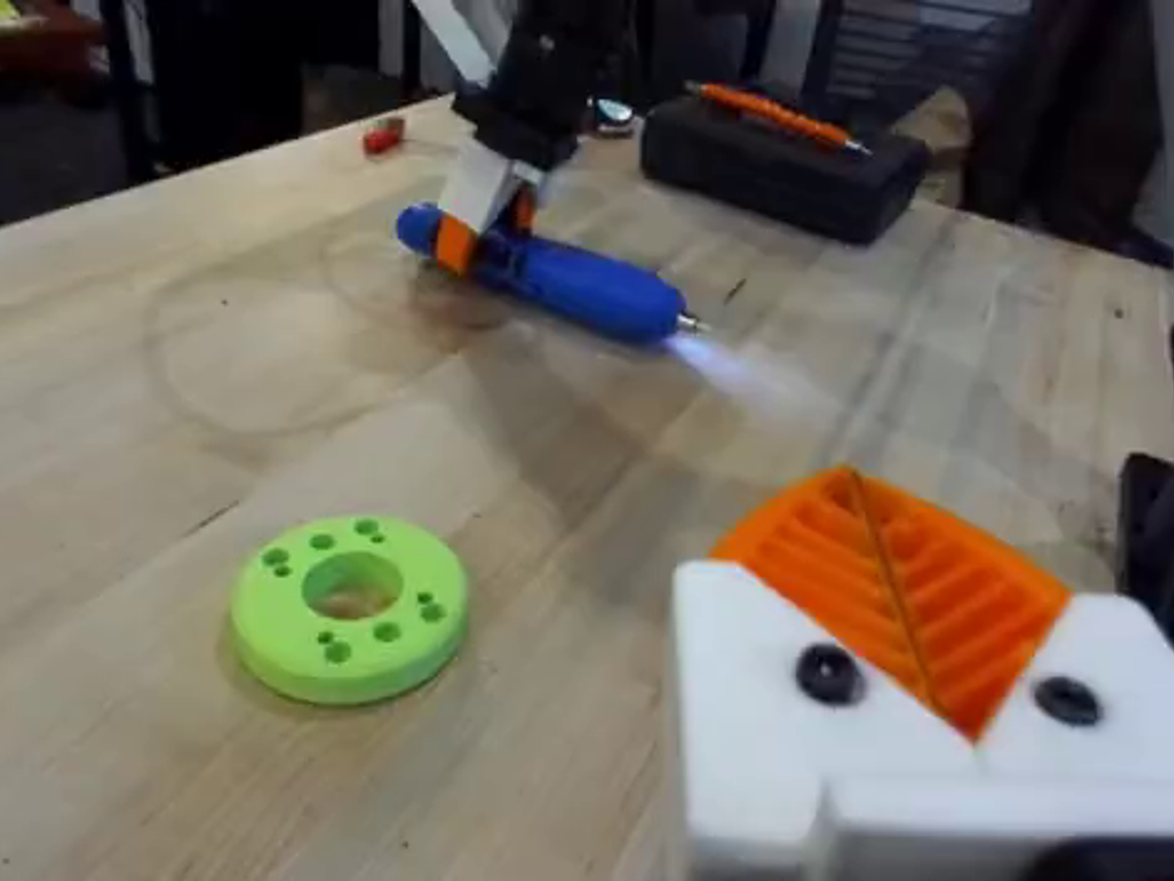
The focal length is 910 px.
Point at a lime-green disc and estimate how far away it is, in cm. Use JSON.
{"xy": [346, 613], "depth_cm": 36.5}
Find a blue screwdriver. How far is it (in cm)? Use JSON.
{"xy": [590, 287], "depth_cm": 58.3}
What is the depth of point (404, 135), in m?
0.850
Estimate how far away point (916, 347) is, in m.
0.650
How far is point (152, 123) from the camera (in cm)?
257.8
